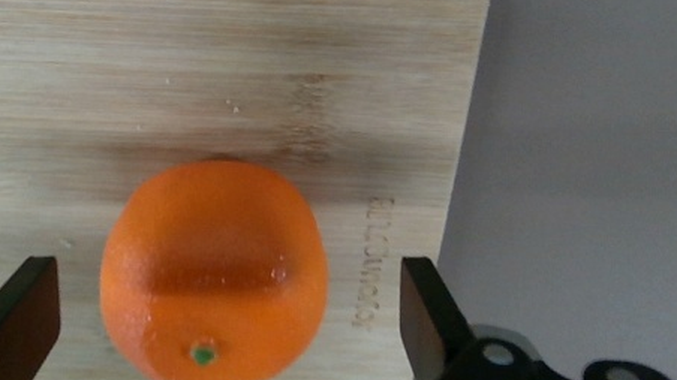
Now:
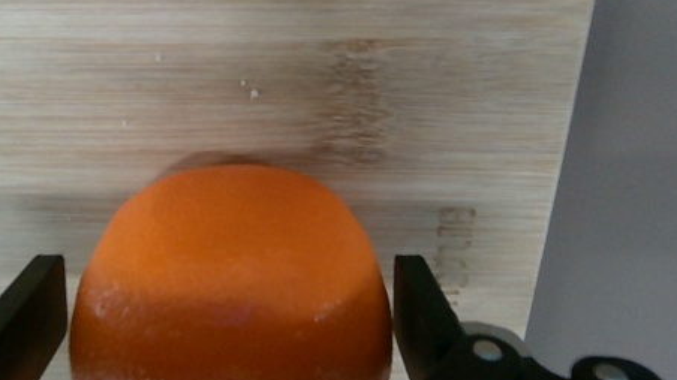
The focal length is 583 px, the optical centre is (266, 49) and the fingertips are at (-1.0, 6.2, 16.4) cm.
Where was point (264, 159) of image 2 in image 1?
[241, 157]
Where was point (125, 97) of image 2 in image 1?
[140, 109]
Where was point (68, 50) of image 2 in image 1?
[100, 73]
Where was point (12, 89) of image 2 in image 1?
[56, 99]
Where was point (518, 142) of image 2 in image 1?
[425, 151]
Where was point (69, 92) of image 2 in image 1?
[99, 103]
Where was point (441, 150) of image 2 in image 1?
[370, 155]
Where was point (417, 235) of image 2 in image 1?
[352, 217]
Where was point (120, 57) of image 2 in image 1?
[139, 80]
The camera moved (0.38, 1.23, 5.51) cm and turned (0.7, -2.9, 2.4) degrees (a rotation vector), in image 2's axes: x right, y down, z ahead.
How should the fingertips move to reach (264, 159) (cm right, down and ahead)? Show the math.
Match in image 1: (241, 157)
Lens distortion: small
Corrected for the turn = (241, 157) rotated by (-0.7, 2.9, -2.4) degrees = (275, 165)
Shift in x = 275 − 264 = 11 px
Pixels from centre = 275 − 266 = 9 px
Depth = (focal length × move right − pixels from centre × move ahead) ÷ shift = (583 × 0.38 − 9 × 5.51) ÷ 11 = (221.54 − 49.59) ÷ 11 = 171.95 ÷ 11 = 15.6 cm
Right of the camera = (x − centre x) × depth ÷ focal length = (264 − 266) × 15.6 ÷ 583 = -0.1 cm
Down from the camera = (y − centre y) × depth ÷ focal length = (159 − 49) × 15.6 ÷ 583 = 2.9 cm
From the fingertips = (right, down, depth) − fingertips = (-0.1, 2.9, 15.6) − (-1.0, 6.2, 16.4) = (0.9, -3.3, -0.8) cm
Would closing now pinch that exact spot? no
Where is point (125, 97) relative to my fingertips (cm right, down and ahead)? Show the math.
Match in image 1: (140, 109)
Lens distortion: small
Corrected for the turn = (140, 109) rotated by (-0.7, 2.9, -2.4) degrees = (173, 120)
Shift in x = 173 − 125 = 48 px
Pixels from centre = 173 − 266 = -93 px
Depth = (focal length × move right − pixels from centre × move ahead) ÷ shift = (583 × 0.38 − (-93) × 5.51) ÷ 48 = (221.54 − (-512.43)) ÷ 48 = 733.97 ÷ 48 = 15.3 cm
Right of the camera = (x − centre x) × depth ÷ focal length = (125 − 266) × 15.3 ÷ 583 = -3.7 cm
Down from the camera = (y − centre y) × depth ÷ focal length = (97 − 49) × 15.3 ÷ 583 = 1.3 cm
From the fingertips = (right, down, depth) − fingertips = (-3.7, 1.3, 15.3) − (-1.0, 6.2, 16.4) = (-2.7, -4.9, -1.1) cm
Would closing now pinch that exact spot? no
